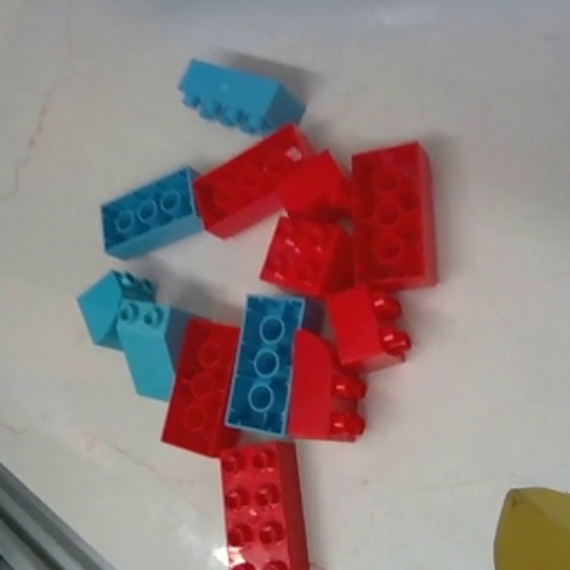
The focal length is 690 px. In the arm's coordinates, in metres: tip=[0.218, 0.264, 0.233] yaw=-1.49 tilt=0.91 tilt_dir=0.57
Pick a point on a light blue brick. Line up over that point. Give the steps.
Light blue brick: at (265, 349)
Spot straight below the gripper: (509, 499)
Offset right in the image ≈ -0.096 m
Offset up in the image ≈ 0.066 m
Image right, in the arm's axes = (cos(yaw), sin(yaw)) = (cos(-1.49), sin(-1.49)) = (0.081, -0.997)
Image up, in the arm's axes = (-sin(yaw), cos(yaw)) = (0.997, 0.081)
Move = offset right · image right + offset up · image up = -0.096 · (0.081, -0.997) + 0.066 · (0.997, 0.081) = (0.058, 0.101) m
Goal = tip + move = (0.218, 0.264) + (0.058, 0.101) = (0.276, 0.365) m
Length of the move = √(0.058² + 0.101²) = 0.116 m
Lined up before moving (within 0.02 m)? 0.116 ≥ 0.02, so no
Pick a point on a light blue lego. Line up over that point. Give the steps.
Light blue lego: at (154, 215)
Spot straight below the gripper: (509, 499)
Offset right in the image ≈ -0.163 m
Offset up in the image ≈ 0.148 m
Image right, in the arm's axes = (cos(yaw), sin(yaw)) = (cos(-1.49), sin(-1.49)) = (0.081, -0.997)
Image up, in the arm's axes = (-sin(yaw), cos(yaw)) = (0.997, 0.081)
Move = offset right · image right + offset up · image up = -0.163 · (0.081, -0.997) + 0.148 · (0.997, 0.081) = (0.134, 0.174) m
Goal = tip + move = (0.218, 0.264) + (0.134, 0.174) = (0.352, 0.438) m
Length of the move = √(0.134² + 0.174²) = 0.220 m
Lined up before moving (within 0.02 m)? 0.220 ≥ 0.02, so no
